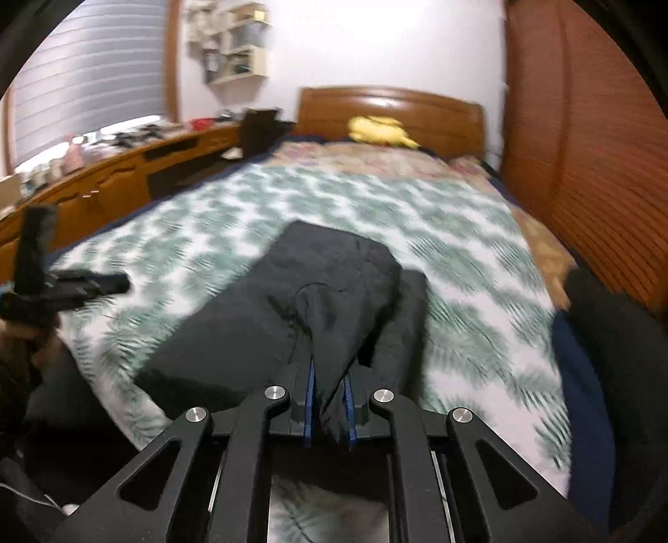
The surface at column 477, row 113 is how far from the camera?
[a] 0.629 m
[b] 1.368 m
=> b
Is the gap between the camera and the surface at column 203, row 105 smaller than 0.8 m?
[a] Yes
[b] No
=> b
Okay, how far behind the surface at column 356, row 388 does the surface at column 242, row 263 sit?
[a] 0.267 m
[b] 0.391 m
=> b
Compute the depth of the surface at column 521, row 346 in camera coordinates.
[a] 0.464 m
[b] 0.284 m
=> b
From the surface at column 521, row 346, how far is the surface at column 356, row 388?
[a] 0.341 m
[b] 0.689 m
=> a
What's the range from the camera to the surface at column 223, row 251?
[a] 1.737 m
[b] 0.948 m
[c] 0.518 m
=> c
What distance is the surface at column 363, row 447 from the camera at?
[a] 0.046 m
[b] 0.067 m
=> b
